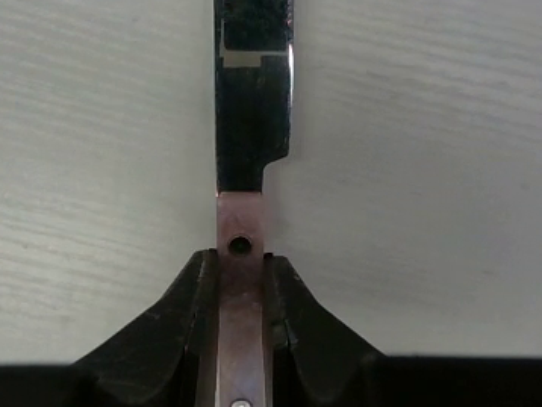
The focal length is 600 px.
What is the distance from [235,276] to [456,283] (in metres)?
0.06

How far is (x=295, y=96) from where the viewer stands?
0.15m

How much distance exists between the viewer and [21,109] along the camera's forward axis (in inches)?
5.62

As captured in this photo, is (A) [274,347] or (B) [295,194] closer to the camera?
(A) [274,347]

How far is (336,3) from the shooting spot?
140 millimetres

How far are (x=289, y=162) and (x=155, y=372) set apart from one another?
0.09m

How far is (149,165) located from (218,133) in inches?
0.94

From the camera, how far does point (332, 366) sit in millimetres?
78

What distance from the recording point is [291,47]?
13.5 centimetres

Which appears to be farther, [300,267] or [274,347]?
[300,267]

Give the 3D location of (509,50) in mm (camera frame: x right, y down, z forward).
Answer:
(58, -37, 147)

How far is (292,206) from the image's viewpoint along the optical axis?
6.15 inches

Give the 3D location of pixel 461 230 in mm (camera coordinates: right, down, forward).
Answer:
(50, 7, 162)

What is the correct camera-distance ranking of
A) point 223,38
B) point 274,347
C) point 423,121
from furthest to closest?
point 423,121 > point 223,38 > point 274,347

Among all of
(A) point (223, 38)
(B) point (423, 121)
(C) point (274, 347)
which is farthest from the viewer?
(B) point (423, 121)

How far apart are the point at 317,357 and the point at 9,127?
10.2cm

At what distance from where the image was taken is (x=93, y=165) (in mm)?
149

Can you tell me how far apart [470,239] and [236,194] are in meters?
0.07

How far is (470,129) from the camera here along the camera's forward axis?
0.501 feet

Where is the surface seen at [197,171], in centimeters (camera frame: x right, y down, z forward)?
(-1.9, -0.8, 15.1)

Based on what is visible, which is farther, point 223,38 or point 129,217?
point 129,217

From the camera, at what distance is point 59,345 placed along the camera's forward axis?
0.17 meters

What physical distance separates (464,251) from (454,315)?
0.02 meters
